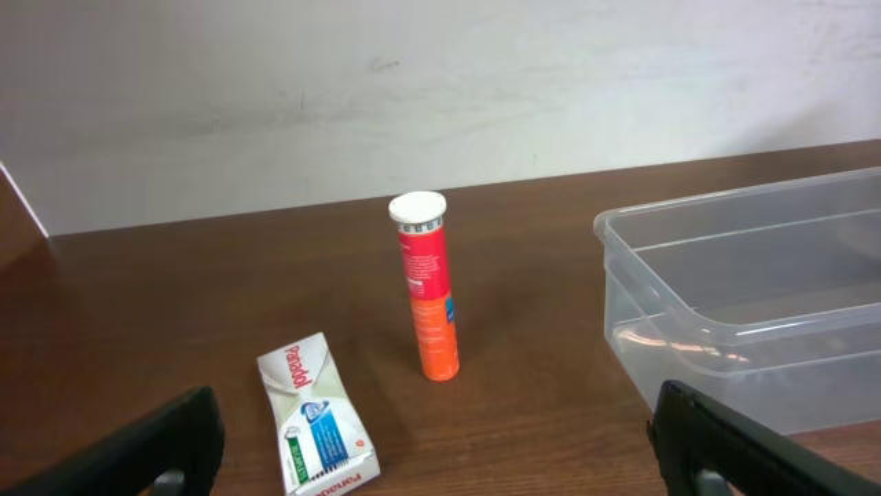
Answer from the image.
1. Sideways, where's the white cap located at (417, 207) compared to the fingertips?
left by 0.6 inches
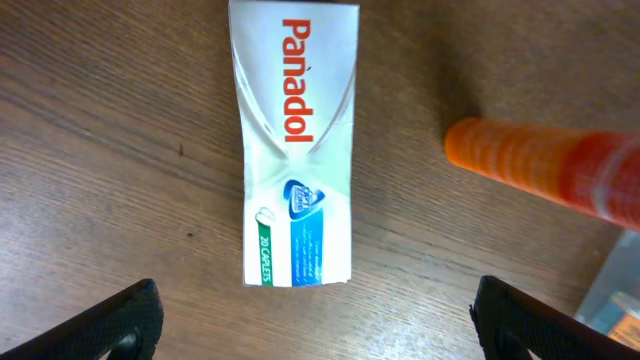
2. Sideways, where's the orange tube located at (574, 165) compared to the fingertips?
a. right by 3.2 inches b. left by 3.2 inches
a.
